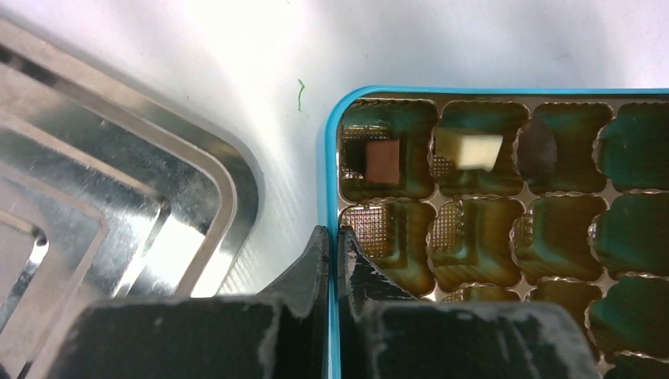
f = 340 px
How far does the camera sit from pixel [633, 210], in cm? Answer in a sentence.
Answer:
The camera is separated from pixel [633, 210] by 16.1 cm.
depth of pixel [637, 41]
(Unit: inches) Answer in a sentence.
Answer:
In camera coordinates, pixel [637, 41] has a depth of 8.3 in.
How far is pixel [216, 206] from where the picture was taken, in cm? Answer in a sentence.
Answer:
The estimated depth of pixel [216, 206] from the camera is 18.1 cm.
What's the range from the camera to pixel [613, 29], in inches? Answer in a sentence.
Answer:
Pixel [613, 29] lies at roughly 8.1 in from the camera.
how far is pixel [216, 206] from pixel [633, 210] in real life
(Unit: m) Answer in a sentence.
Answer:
Pixel [633, 210] and pixel [216, 206] sit about 0.206 m from each other.
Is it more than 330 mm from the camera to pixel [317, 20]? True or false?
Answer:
false
